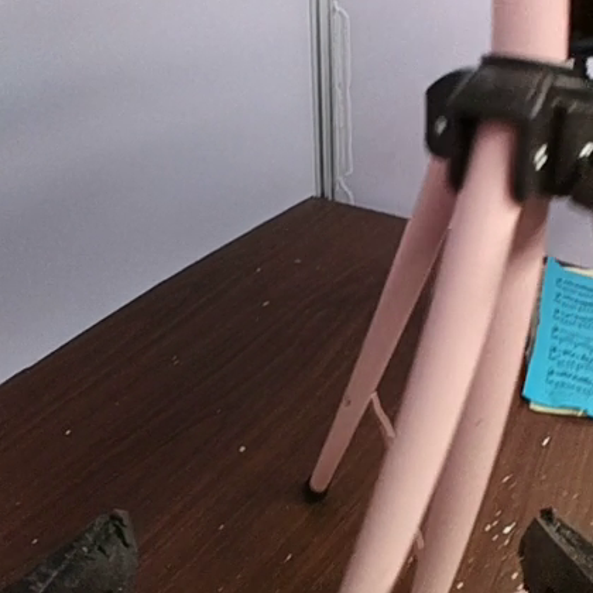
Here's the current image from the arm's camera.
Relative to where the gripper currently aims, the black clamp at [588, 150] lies 2.2 inches to the right and 3.2 inches up.
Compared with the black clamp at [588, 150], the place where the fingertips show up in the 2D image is lower.
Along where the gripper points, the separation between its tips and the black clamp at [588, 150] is 1.2 inches.
